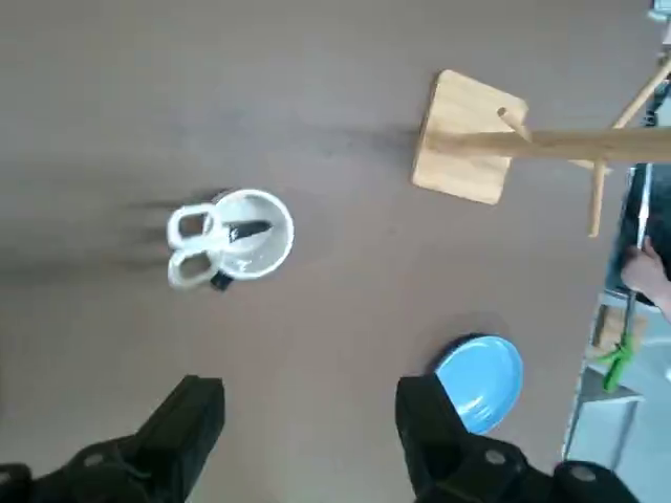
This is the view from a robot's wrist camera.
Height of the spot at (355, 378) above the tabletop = 0.0 cm
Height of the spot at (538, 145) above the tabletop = 15.2 cm
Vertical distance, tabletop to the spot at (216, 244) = 9.3 cm
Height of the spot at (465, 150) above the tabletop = 2.2 cm
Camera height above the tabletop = 51.7 cm
